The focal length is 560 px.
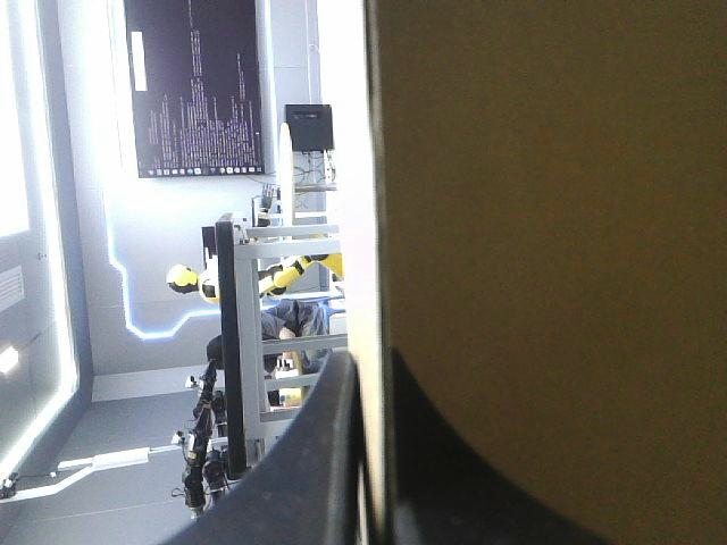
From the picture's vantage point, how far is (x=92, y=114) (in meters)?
5.574

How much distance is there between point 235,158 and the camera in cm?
585.5

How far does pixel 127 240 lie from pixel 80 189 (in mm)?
666

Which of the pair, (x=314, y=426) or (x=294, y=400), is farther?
(x=294, y=400)

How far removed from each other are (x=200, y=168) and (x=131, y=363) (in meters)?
2.167

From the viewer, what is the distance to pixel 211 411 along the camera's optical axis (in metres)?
2.272

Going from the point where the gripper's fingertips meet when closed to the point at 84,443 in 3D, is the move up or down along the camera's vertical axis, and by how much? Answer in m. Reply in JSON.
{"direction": "down", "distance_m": 1.635}

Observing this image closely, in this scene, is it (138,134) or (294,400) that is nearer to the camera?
(294,400)

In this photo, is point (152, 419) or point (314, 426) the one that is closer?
point (314, 426)

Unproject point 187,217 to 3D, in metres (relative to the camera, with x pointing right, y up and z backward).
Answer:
(-1.776, 0.283, -5.848)

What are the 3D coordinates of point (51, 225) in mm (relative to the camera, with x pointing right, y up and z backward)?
(-2869, 180, -5296)

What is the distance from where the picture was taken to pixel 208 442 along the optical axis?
189.4cm

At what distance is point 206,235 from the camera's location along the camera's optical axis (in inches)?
229.67

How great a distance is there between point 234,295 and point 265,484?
1.724m

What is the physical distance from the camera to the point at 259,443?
189.0 centimetres

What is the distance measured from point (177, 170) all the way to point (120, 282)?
1.284 meters

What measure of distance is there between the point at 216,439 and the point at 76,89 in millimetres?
4746

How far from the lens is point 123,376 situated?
566.0cm

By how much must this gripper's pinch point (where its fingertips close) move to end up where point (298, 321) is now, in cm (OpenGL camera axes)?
(-49.1, -59.1, -439.3)

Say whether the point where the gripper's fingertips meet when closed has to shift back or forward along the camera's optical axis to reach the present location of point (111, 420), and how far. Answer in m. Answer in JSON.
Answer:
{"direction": "forward", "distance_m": 5.004}

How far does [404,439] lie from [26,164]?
597.0cm

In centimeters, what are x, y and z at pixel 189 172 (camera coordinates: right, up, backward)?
(-173.9, 74.5, -576.8)

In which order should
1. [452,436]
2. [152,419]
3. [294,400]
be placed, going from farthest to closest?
[152,419] > [294,400] > [452,436]

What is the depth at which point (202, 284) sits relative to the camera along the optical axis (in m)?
3.302

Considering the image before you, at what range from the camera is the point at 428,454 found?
0.254ft

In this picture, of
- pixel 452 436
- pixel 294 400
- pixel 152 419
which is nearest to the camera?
pixel 452 436

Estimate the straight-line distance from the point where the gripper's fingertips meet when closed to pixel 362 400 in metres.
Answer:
0.021
